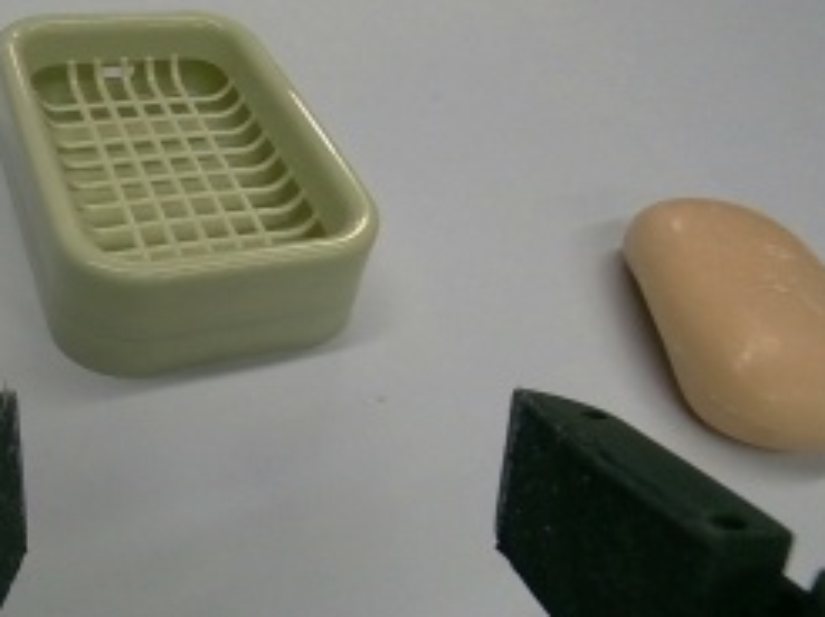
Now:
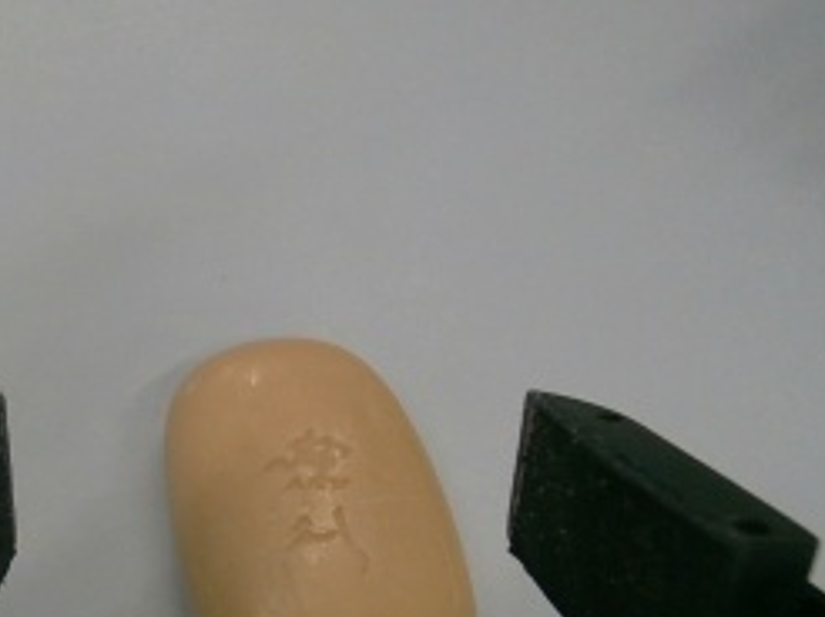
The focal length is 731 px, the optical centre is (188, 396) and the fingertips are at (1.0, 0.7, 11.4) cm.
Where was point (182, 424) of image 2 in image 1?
[641, 244]
